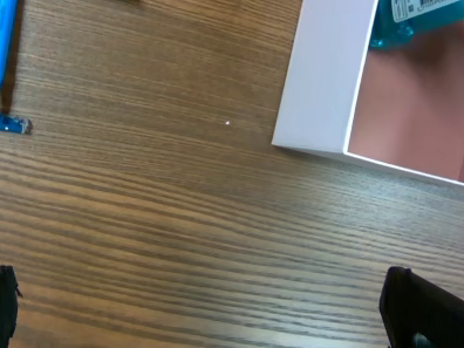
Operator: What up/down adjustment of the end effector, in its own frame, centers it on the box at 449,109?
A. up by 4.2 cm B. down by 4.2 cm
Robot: B. down by 4.2 cm
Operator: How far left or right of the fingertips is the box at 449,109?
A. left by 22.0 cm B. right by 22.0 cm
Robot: B. right by 22.0 cm
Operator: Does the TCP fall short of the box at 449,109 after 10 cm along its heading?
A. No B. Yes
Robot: B. Yes
